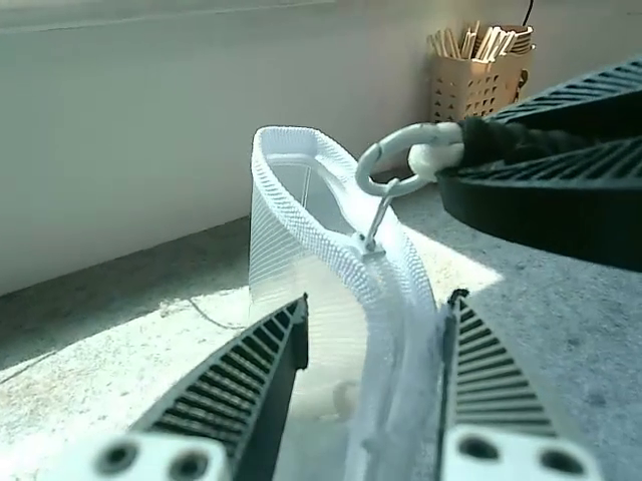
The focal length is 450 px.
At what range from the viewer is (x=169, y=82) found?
0.463 m

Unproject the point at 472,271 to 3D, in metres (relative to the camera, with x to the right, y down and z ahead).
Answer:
(0.156, 0.031, 0.466)

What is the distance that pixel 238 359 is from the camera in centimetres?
10.7

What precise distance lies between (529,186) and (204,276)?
0.423 meters

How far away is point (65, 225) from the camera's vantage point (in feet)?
1.541

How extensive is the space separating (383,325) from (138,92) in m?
0.412

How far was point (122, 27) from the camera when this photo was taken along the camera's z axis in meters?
0.417

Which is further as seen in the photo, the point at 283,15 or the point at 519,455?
the point at 283,15

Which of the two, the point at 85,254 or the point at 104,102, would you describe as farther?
the point at 85,254

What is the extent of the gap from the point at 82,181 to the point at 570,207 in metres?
0.475

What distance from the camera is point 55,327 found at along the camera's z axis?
418 mm

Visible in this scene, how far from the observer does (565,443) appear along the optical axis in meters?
0.073

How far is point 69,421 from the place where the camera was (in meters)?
0.329

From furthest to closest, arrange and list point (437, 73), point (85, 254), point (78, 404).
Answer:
point (437, 73) > point (85, 254) > point (78, 404)

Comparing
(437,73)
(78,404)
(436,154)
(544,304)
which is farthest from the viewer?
(437,73)

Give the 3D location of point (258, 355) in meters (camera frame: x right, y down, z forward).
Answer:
(-0.015, 0.028, 0.109)

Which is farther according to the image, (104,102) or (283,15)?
(283,15)

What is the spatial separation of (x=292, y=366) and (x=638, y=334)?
0.382 metres

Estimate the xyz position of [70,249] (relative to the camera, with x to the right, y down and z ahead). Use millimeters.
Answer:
(-265, 9, 483)

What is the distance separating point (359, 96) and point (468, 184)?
1.765ft

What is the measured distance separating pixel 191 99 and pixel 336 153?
0.345 metres

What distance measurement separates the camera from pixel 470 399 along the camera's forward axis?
8.8 centimetres

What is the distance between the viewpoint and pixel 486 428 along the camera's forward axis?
0.078m
